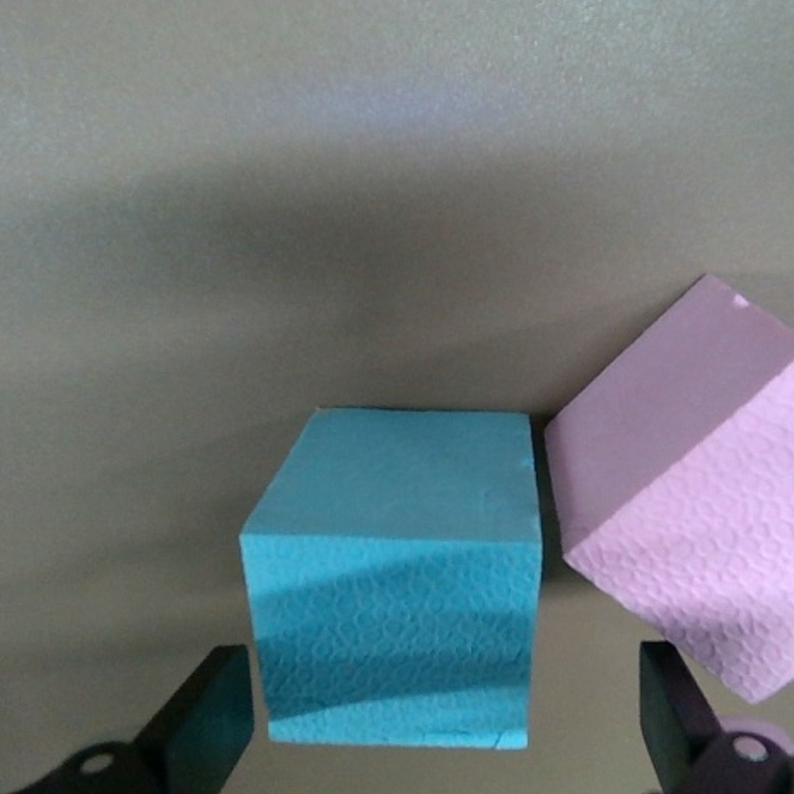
Tell me the end-effector-frame translation to the light blue block seen at (390, 542). [cm] Answer: About 0.9cm left, 3.9cm up and 3.2cm back.
is the pale pink block seen at (738, 496) on the gripper's right side
(Y/N) Answer: Y
How much up-down offset separates the pale pink block seen at (738, 496) from the TCP's approach line in the tool frame? [cm] Answer: Should be 5.0cm up.
Could you estimate how far the pale pink block seen at (738, 496) is from the camera? [cm] Answer: I'd estimate 11.8cm.
